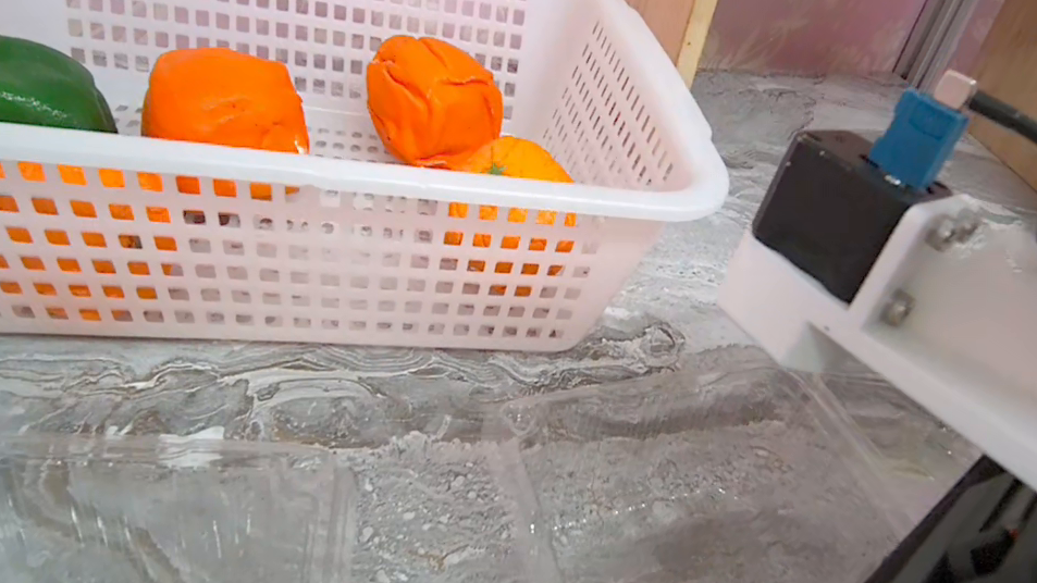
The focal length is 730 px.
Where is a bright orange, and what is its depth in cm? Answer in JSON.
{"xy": [433, 96], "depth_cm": 38.7}
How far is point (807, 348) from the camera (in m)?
0.161
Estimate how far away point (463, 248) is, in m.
0.270
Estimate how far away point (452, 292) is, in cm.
28.9
